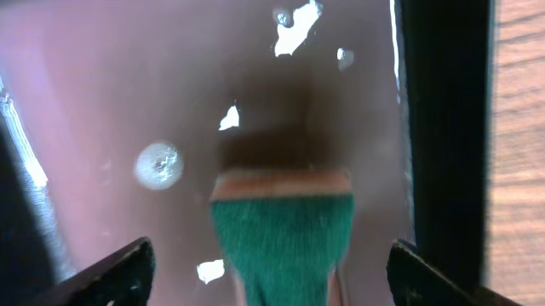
How far from the camera would you say the green sponge at (283, 234) is? Round it.
10 centimeters.
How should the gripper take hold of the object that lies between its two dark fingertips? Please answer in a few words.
Gently, by its opposite sides.
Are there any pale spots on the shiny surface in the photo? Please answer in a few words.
Yes, there are several.
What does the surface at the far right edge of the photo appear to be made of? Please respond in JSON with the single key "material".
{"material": "wood"}
Where along the depth axis is the point at (245, 132), counting from the camera? Round it.
12 centimeters.
Order the point at (114, 134) and the point at (145, 269) by distance to the camera: which is closest?
The point at (145, 269).
